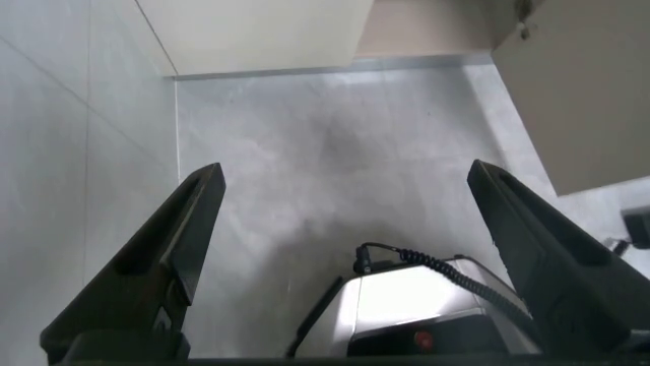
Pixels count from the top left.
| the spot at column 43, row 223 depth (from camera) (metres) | 0.35 |
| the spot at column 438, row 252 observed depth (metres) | 0.85 |
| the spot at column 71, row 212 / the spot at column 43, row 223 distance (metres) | 0.05 |
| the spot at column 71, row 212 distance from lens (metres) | 0.39 |
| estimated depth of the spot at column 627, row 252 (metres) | 0.92 |
